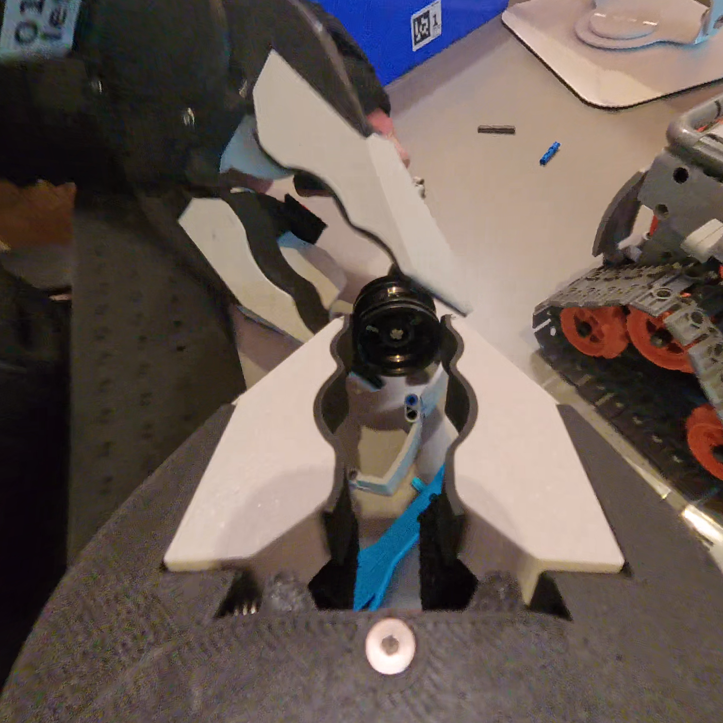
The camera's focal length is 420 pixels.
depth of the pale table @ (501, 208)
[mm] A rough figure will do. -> 295 millimetres
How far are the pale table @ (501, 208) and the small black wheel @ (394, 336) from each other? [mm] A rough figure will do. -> 208 millimetres
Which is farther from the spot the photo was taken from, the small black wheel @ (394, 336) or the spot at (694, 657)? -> the small black wheel @ (394, 336)
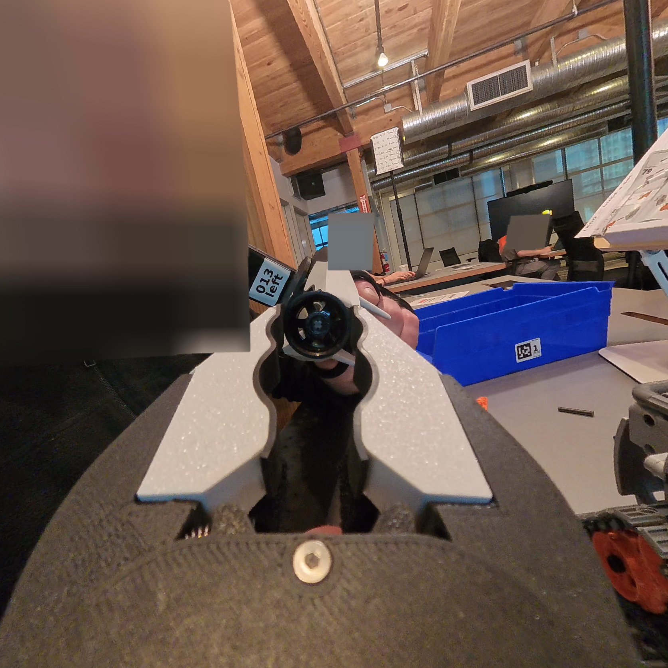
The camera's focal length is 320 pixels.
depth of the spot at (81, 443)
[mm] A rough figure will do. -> 244 millimetres
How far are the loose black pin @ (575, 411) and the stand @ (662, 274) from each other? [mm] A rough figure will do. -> 240 millimetres
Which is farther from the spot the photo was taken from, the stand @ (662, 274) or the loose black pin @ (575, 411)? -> the stand
